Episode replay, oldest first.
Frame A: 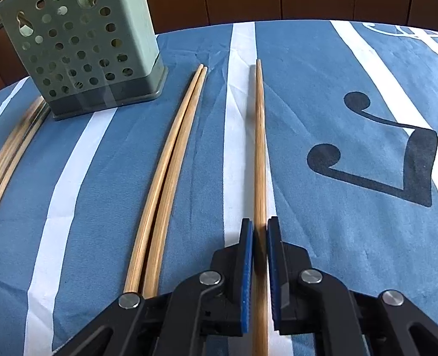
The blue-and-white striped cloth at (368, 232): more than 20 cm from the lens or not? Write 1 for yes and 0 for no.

0

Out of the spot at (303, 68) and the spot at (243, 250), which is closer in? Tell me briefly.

It's the spot at (243, 250).

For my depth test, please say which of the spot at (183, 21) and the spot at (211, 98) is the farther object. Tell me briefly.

The spot at (183, 21), it's more distant.

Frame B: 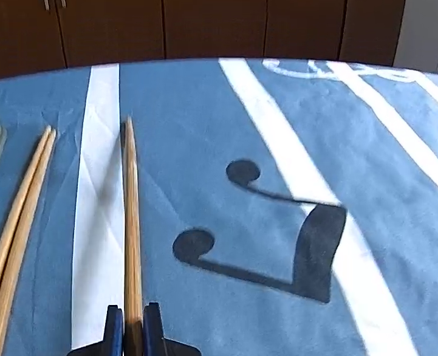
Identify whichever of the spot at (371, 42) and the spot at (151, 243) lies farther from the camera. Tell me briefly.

The spot at (371, 42), by depth.

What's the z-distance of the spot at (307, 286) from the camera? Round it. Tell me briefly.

Looks like 18 cm.

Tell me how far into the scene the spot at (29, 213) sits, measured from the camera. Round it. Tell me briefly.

It's 19 cm away.

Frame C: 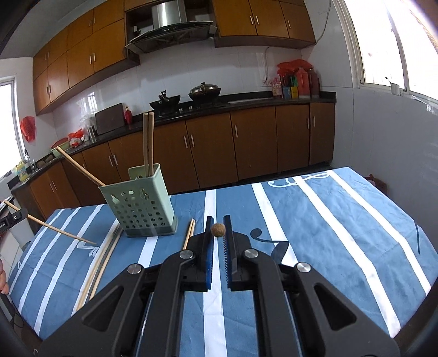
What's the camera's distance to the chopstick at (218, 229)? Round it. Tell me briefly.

Around 10 cm.

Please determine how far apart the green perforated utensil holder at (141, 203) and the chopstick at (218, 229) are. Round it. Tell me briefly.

Looks like 25 cm.

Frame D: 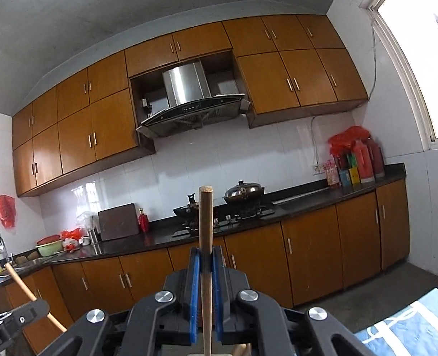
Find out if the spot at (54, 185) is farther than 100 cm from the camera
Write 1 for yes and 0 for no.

1

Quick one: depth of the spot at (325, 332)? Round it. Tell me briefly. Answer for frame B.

About 16 cm from the camera.

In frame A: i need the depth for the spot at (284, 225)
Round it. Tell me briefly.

Roughly 13 cm from the viewpoint.

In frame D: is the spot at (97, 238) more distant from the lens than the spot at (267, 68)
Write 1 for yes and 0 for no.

1

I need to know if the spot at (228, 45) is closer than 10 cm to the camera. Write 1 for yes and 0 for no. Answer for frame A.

0

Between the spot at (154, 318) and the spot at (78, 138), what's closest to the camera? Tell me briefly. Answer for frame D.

Closer: the spot at (154, 318)

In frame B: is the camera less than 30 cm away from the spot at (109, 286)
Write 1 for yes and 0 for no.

1

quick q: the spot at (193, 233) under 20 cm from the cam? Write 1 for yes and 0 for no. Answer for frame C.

0

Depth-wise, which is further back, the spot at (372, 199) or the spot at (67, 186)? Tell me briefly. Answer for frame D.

The more distant is the spot at (67, 186).

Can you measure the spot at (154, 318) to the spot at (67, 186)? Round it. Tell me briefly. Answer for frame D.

~257 cm

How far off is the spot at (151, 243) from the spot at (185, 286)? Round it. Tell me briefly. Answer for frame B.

Best guess: 3 cm.

